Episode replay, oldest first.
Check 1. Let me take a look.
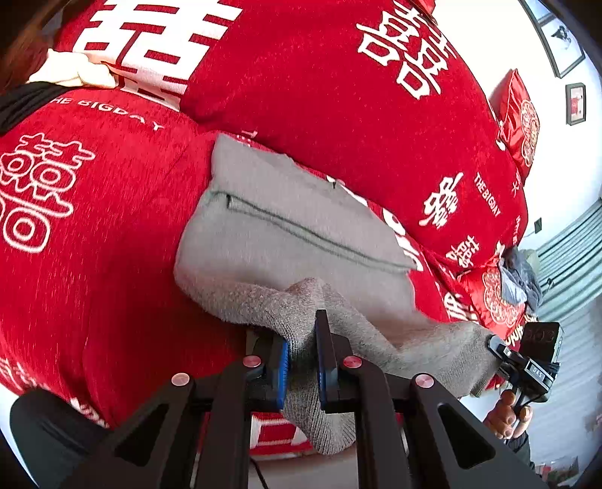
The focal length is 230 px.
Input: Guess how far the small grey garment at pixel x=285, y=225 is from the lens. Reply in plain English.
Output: About 31 centimeters from the camera.
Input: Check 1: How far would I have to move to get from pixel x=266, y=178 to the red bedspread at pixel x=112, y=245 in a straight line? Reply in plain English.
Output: Roughly 24 centimeters.
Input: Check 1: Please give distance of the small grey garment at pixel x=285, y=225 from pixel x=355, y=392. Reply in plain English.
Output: About 26 centimeters, straight-line.
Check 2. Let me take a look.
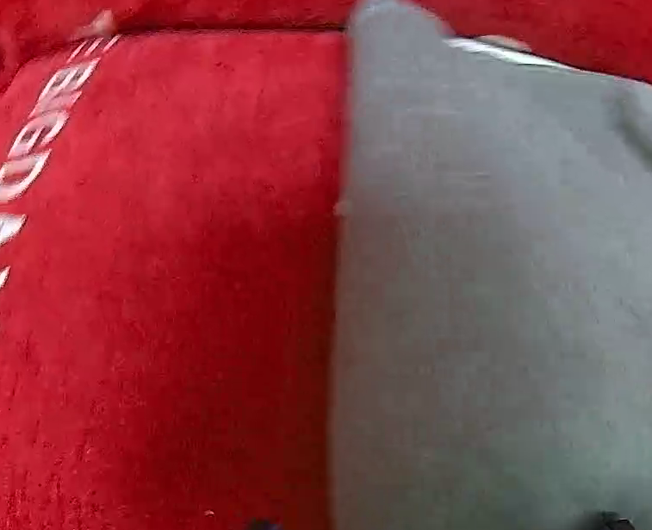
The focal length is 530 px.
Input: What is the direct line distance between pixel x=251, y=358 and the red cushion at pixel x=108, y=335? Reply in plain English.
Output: Straight line: 6 centimeters.
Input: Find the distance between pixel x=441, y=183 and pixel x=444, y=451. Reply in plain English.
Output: Approximately 8 centimeters.
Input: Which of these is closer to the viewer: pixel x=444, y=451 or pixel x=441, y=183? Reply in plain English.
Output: Pixel x=444, y=451 is closer.
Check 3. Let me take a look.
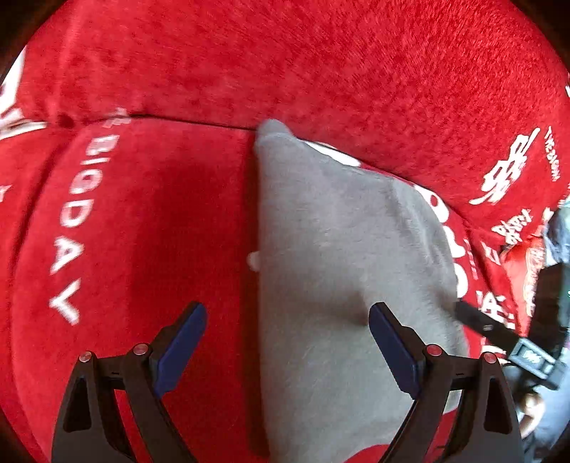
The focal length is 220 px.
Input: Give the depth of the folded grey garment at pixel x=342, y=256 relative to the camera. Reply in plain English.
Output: It's about 14 centimeters away.
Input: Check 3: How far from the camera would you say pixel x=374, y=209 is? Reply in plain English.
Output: It's about 19 centimeters away.
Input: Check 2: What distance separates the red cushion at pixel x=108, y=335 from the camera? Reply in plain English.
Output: Around 18 centimeters.
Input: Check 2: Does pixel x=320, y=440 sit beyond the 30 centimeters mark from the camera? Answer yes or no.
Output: No
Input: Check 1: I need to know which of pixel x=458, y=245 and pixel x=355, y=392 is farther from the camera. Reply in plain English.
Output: Pixel x=458, y=245 sits farther back.
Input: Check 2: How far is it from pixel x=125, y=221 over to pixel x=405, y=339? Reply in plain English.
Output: Close to 14 centimeters.
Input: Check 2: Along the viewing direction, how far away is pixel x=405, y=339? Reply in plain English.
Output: I'd say 14 centimeters.
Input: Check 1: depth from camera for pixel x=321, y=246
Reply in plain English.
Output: 34 centimeters or so.
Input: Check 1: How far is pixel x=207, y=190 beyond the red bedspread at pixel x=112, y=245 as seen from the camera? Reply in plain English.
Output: Looks like 8 centimeters.
